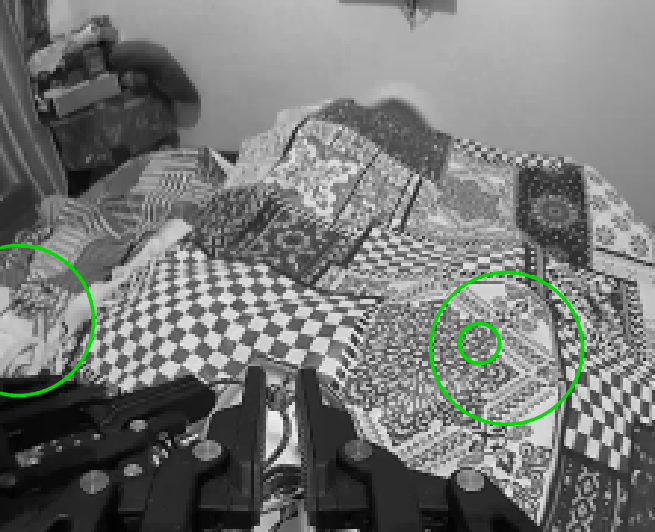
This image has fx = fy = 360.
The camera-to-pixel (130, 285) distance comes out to 40 cm.
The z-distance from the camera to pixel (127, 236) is 79 cm.
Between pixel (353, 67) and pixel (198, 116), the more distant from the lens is pixel (198, 116).
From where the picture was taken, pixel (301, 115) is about 61 cm away.
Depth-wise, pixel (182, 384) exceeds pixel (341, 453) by 9 cm.
